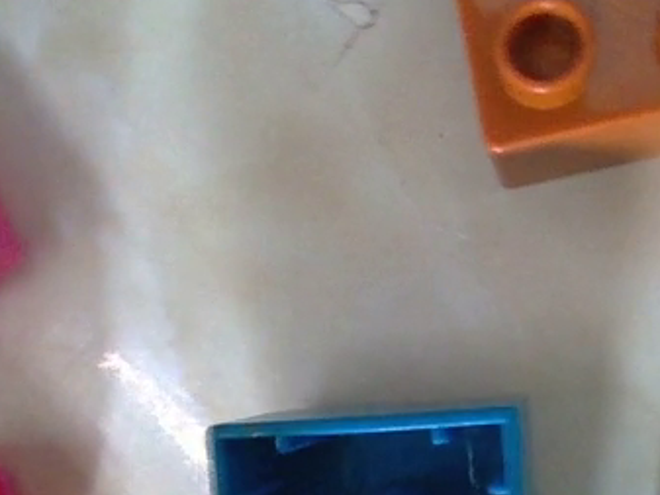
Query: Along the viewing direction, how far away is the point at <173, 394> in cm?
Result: 10.7 cm
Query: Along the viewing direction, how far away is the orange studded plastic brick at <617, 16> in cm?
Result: 7.5 cm
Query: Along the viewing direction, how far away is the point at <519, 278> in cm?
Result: 9.5 cm
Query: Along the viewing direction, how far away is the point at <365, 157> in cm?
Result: 10.3 cm
